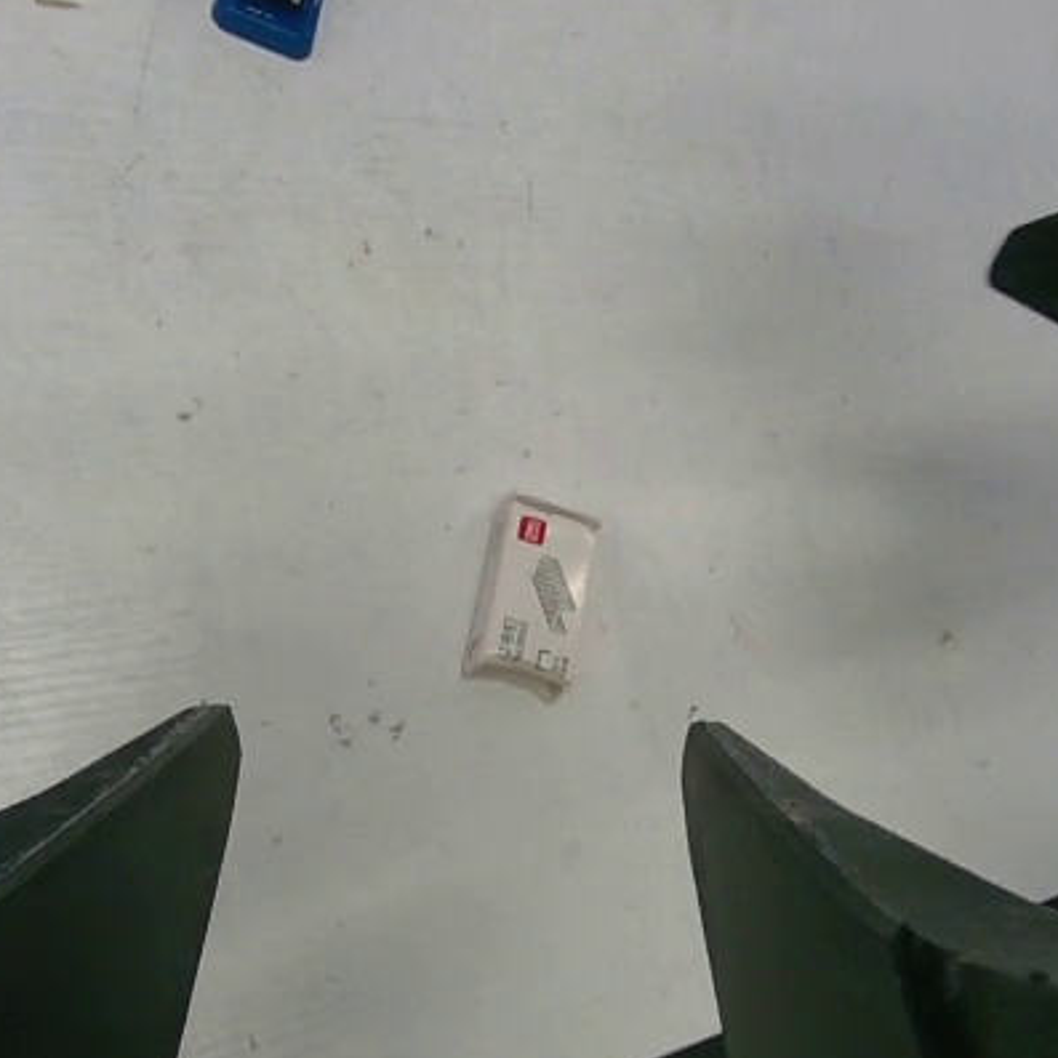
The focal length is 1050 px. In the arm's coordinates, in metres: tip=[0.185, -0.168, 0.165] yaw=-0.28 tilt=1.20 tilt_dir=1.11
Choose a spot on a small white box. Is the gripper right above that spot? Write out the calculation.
Small white box: pixel (529, 627)
Spot straight below the gripper: (236, 818)
Offset right in the picture ≈ 0.079 m
Offset up in the picture ≈ 0.059 m
Picture right, in the arm's axes = (cos(yaw), sin(yaw)) = (cos(-0.28), sin(-0.28)) = (0.961, -0.276)
Picture up, in the arm's axes = (-sin(yaw), cos(yaw)) = (0.276, 0.961)
Move = offset right * picture right + offset up * picture up = 0.079 * (0.961, -0.276) + 0.059 * (0.276, 0.961) = (0.092, 0.035) m
Target = tip + move = (0.185, -0.168) + (0.092, 0.035) = (0.277, -0.133) m
Distance to move = sqrt(0.092^2 + 0.035^2) = 0.098 m
Lined up (within 0.02 m)? 0.098 >= 0.02, so no
